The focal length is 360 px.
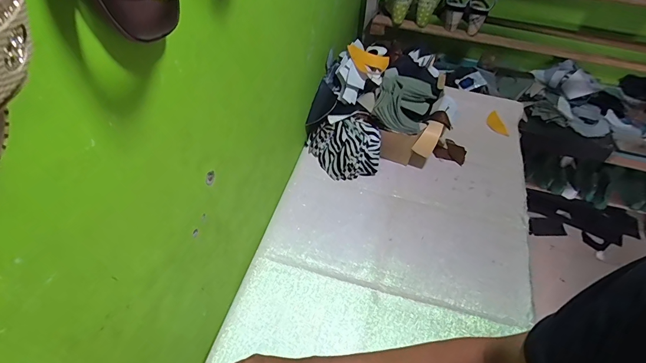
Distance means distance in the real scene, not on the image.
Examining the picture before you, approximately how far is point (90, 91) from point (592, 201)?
184.8 centimetres

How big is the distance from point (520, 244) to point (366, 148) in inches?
16.72

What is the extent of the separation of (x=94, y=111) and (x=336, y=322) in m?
0.594

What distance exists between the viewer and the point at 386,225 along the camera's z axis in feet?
2.849

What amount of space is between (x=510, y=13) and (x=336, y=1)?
616 mm

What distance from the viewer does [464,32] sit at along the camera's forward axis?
3.936 ft

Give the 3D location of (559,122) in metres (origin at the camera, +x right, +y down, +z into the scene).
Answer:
(0.821, -0.205, 1.247)

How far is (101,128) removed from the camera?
280mm

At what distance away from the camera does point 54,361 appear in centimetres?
29.5

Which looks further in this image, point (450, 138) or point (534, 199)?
point (534, 199)

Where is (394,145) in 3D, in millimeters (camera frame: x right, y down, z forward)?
(188, -96, 952)

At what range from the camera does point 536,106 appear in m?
1.279

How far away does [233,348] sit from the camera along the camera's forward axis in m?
0.672

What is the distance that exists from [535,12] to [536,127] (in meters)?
0.371

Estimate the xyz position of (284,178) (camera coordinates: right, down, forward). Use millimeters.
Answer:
(-98, -8, 912)

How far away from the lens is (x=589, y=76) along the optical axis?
4.257ft

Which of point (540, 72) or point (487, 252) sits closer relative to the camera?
point (487, 252)

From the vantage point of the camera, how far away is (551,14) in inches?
46.36

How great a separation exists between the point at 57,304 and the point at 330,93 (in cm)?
82.0

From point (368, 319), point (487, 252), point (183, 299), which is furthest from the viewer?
point (487, 252)

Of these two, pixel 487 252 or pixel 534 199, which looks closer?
pixel 487 252

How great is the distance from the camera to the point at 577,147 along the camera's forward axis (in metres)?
1.223

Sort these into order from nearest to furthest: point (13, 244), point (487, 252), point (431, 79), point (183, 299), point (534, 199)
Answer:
point (13, 244) < point (183, 299) < point (487, 252) < point (431, 79) < point (534, 199)
